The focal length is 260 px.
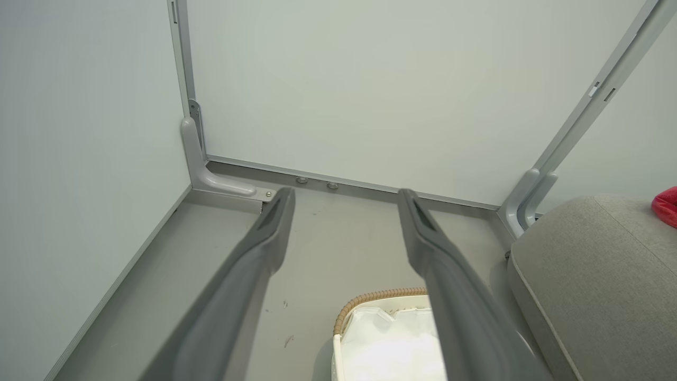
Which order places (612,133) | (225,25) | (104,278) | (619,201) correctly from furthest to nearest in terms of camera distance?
(612,133) > (225,25) > (619,201) > (104,278)

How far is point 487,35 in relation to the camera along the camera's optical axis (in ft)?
1.853

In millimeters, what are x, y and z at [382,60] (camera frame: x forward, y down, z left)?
(606, -337, -101)

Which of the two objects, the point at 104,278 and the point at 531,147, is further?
the point at 531,147

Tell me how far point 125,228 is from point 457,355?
0.561 metres

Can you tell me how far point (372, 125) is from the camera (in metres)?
0.710

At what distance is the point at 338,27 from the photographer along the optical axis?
567 millimetres

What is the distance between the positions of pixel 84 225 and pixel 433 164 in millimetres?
799

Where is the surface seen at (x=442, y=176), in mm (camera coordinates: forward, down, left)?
(808, -78, -324)

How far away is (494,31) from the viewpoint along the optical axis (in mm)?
558

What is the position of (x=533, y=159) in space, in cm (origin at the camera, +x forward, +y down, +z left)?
(75.8, -12.7, -58.6)

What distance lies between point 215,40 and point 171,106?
202mm

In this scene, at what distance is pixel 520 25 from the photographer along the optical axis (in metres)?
0.548

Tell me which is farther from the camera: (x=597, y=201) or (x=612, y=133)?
(x=612, y=133)

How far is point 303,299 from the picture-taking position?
1.922 feet

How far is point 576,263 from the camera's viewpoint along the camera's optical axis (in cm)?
47.3

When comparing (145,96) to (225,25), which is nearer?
(145,96)

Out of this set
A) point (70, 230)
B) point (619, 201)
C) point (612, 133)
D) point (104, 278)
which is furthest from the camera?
point (612, 133)

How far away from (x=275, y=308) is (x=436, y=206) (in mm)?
668

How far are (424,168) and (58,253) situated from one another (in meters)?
0.812

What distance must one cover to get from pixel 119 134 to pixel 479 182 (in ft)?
2.989

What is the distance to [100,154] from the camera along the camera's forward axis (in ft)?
1.181

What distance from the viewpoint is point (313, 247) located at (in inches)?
27.80
